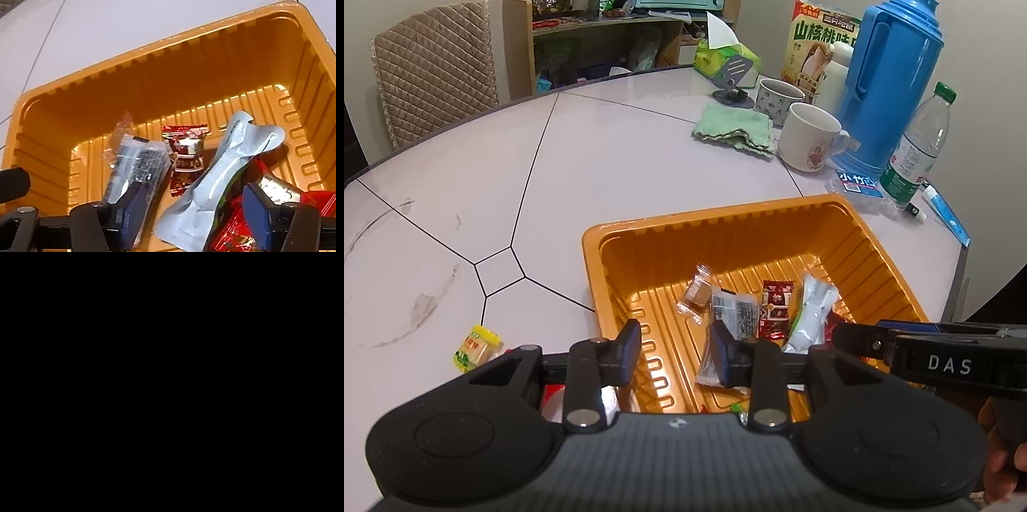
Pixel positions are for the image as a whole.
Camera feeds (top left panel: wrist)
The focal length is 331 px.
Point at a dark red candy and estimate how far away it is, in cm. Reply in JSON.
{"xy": [186, 150], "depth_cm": 24.5}
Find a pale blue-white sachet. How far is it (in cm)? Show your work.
Pixel: (222, 176)
Opposite edges: (175, 245), (258, 125)
Size in the image = √((258 − 175)² + (245 − 125)²) = 146 px
Physical size ≈ 10.8 cm
Depth = focal length × physical size / size in the image = 331 × 10.8 / 146 = 24.5 cm
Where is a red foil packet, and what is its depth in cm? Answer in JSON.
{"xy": [239, 240], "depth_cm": 20.4}
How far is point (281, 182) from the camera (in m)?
0.205
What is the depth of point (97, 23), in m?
0.445
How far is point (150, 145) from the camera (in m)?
0.268
